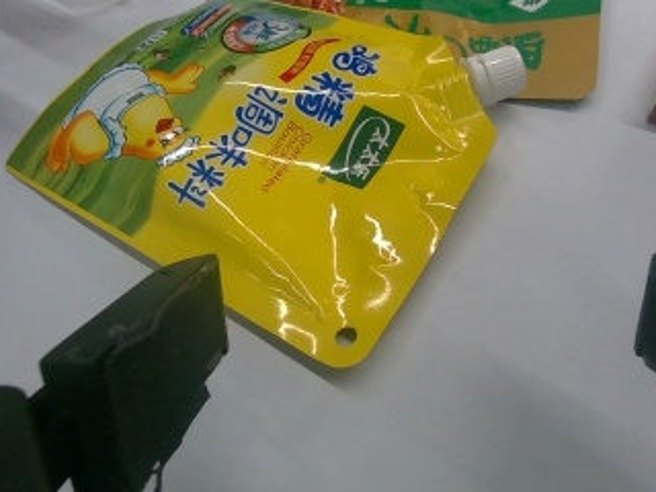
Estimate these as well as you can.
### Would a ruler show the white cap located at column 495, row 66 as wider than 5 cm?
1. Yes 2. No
2

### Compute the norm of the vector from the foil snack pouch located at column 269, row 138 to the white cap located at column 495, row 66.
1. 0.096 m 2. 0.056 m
1

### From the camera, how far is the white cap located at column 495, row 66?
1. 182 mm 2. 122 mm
1

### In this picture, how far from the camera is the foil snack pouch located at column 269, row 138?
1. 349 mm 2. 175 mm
2

